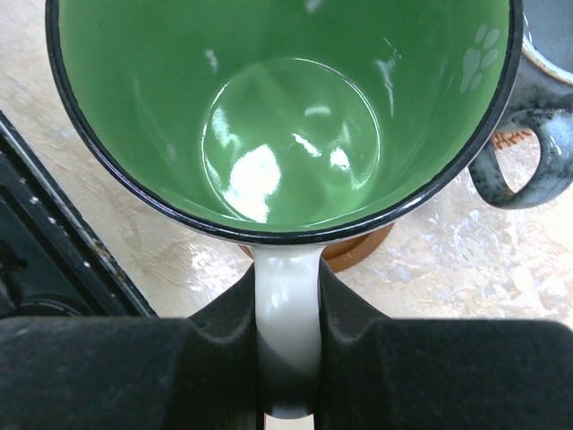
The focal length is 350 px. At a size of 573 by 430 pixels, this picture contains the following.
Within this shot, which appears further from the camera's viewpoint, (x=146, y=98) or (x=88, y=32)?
(x=146, y=98)

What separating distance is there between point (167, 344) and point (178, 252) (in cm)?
19.1

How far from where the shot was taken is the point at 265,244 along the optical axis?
77mm

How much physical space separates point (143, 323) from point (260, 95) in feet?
0.49

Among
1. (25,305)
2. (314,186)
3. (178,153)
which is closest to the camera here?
(178,153)

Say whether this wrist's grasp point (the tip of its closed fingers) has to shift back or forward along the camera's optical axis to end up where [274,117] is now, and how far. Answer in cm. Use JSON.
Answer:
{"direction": "forward", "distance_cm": 1.9}

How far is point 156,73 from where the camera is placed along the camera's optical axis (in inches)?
4.71

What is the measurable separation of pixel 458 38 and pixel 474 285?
17.6 centimetres

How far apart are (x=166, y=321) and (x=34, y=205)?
22.1 centimetres

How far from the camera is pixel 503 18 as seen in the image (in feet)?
0.25

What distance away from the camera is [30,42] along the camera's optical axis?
196 millimetres

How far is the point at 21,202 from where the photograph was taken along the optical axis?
20.5 cm

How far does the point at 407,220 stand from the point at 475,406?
19.8cm

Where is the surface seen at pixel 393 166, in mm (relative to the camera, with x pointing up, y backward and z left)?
(22, -146, -42)

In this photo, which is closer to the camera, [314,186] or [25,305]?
[314,186]

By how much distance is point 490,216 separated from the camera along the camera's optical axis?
8.69 inches

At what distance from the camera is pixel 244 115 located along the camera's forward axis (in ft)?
0.55

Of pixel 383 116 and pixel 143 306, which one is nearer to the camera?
pixel 383 116

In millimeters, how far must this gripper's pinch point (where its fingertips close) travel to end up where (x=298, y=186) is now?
36

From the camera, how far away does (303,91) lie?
0.17 meters

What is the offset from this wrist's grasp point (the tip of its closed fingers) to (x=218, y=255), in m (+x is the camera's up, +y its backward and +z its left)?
(-0.006, -0.067, 0.044)

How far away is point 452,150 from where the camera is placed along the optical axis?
83mm

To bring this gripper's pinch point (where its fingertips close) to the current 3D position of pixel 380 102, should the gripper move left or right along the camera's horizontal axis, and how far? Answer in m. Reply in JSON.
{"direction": "right", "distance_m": 0.039}

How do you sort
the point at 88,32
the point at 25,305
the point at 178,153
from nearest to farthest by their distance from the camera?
1. the point at 88,32
2. the point at 178,153
3. the point at 25,305

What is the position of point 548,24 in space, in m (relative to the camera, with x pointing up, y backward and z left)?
(0.099, -0.177, -0.130)

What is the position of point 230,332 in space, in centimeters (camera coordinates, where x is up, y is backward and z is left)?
(-2.1, -6.4, 1.1)
